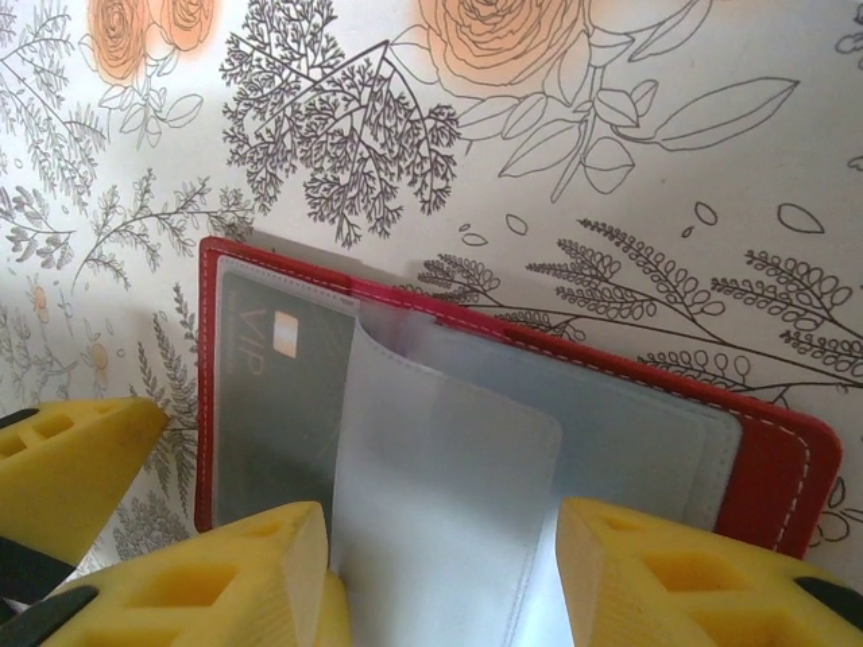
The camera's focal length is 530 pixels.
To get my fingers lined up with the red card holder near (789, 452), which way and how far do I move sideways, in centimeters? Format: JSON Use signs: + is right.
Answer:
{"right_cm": 5.5}
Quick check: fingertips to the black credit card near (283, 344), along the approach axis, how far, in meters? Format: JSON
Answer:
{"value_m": 0.056}
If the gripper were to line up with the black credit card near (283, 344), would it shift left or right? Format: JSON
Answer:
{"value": "left"}
